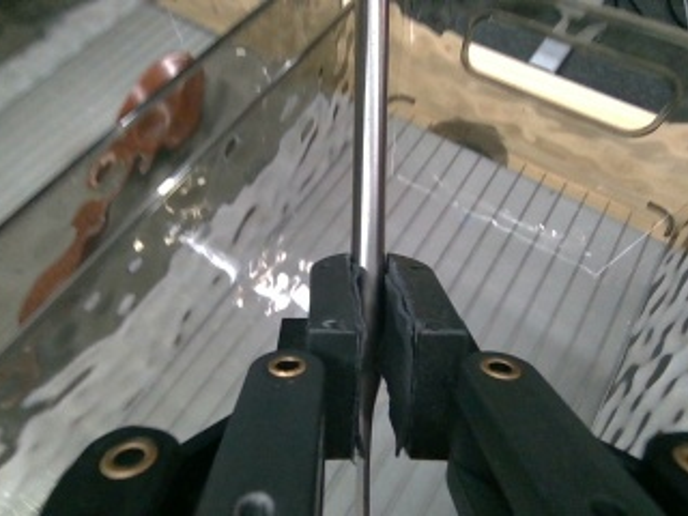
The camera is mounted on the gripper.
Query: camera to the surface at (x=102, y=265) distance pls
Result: 12.9cm
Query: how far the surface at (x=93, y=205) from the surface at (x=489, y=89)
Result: 17.3cm
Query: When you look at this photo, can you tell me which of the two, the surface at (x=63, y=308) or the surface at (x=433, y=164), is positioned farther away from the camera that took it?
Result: The surface at (x=433, y=164)
